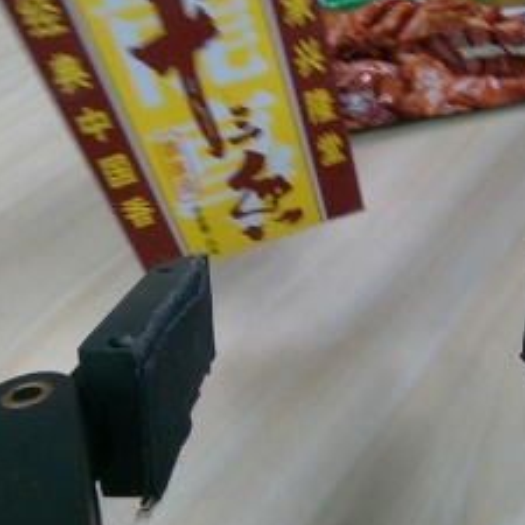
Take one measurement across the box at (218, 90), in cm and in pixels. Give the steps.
True span ~ 6.8 cm
Edges: (69, 124), (326, 67)
Apparent span = sqrt((326 - 69)**2 + (124 - 67)**2) = 263 px
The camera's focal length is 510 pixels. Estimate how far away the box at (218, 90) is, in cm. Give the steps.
Depth = focal length * true span / apparent span = 510 * 6.8 / 263 = 13.2 cm
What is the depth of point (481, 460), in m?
0.151
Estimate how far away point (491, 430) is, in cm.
15.6
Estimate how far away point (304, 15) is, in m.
0.128
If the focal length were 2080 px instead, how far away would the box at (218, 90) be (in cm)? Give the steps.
Depth = focal length * true span / apparent span = 2080 * 6.8 / 263 = 53.8 cm
